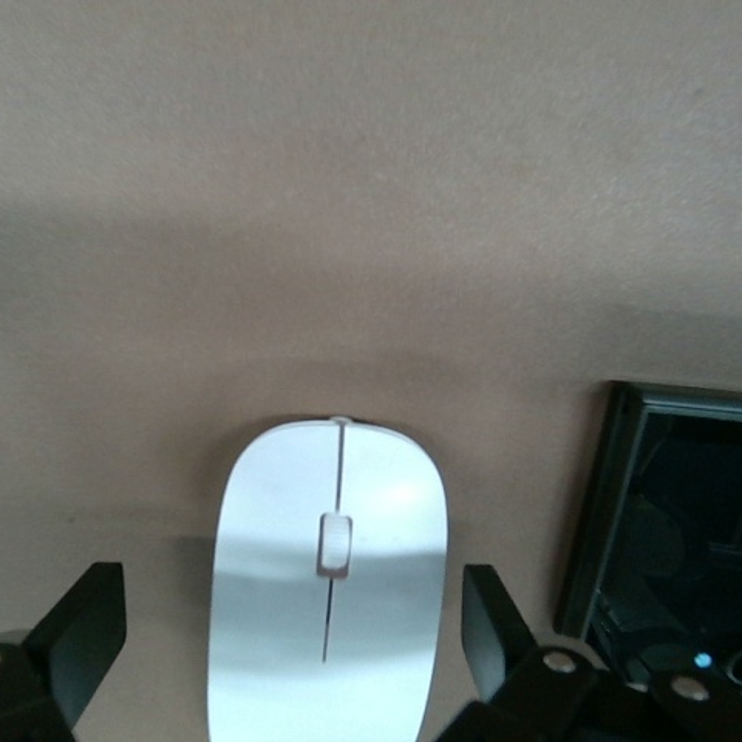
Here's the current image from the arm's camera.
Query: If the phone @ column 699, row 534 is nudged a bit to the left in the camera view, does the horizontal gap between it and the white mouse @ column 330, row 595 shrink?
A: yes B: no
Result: A
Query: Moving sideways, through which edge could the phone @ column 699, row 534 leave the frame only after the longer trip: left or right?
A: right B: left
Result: B
